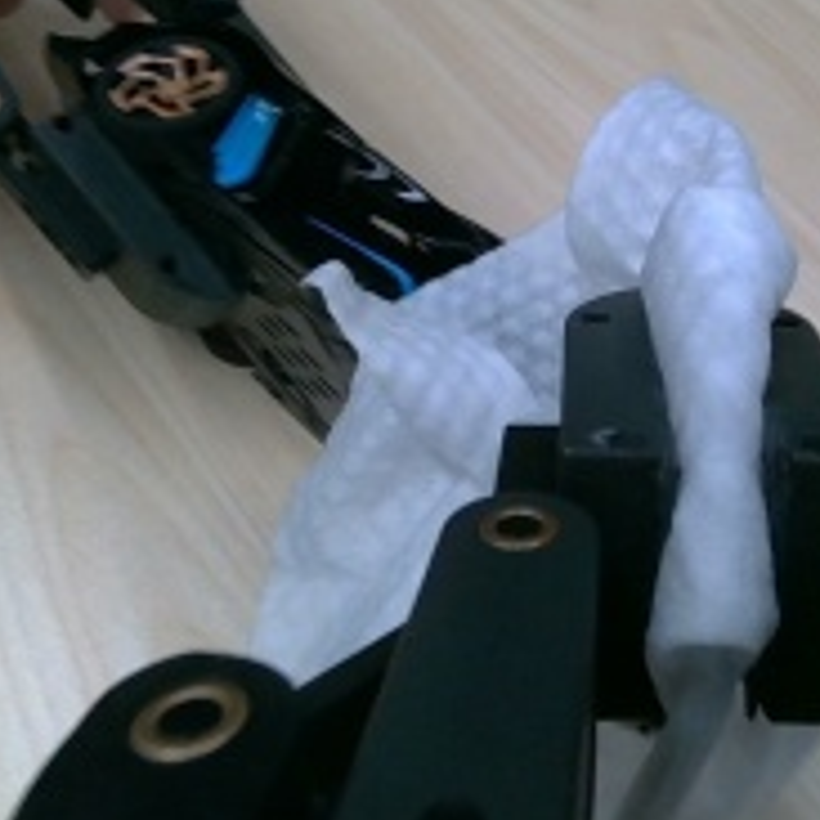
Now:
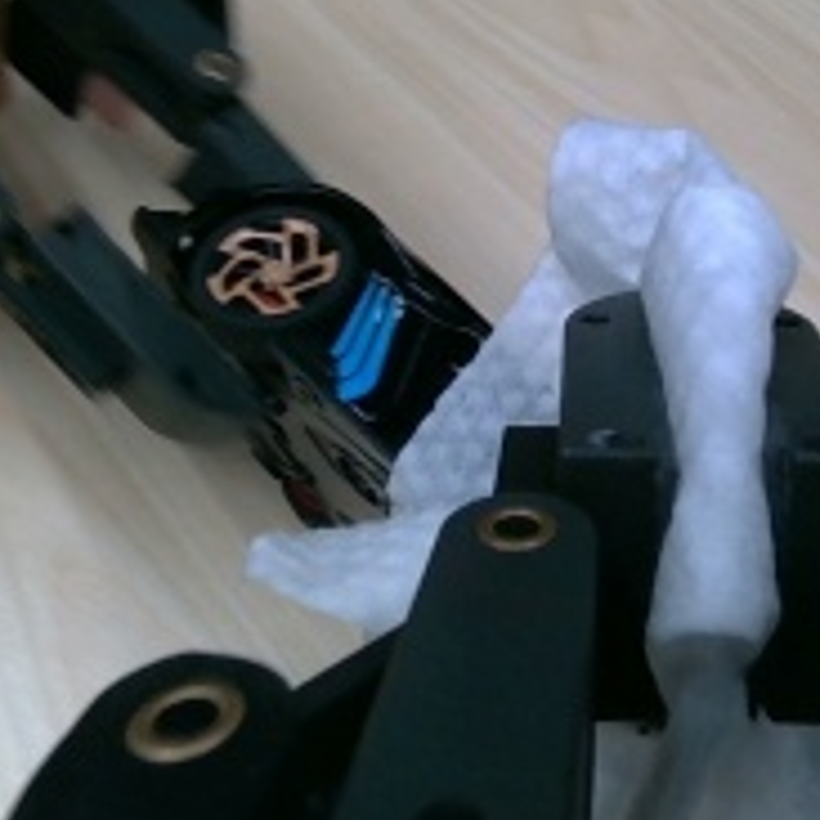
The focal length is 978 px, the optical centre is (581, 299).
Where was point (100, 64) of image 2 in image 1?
out of view
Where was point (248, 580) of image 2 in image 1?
[232, 466]
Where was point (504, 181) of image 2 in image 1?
[496, 117]
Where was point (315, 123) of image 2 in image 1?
[319, 55]
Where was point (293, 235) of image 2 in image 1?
moved
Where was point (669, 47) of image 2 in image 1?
[665, 0]
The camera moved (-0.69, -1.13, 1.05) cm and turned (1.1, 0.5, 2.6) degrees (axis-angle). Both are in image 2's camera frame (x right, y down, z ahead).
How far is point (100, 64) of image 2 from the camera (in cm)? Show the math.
Same point in image 1: out of view, so can't triangulate
Depth ≈ 16.2 cm
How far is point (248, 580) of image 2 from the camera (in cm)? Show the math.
Same point in image 1: (232, 466)
Lens distortion: small
With the camera's turn undone = (232, 466) rotated by (-1.1, -0.5, -2.6) degrees = (229, 502)
Parallax in y = 502 − 580 = -78 px
Pixels from centre = 502 − 299 = 203 px
Depth = (focal length × move down − pixels from centre × move ahead) / parallax = (978 × (-1.13) − 203 × 1.05) / (-78) = (-1105.14 − 213.15) / (-78) = -1318.29 / (-78) = 16.9 cm
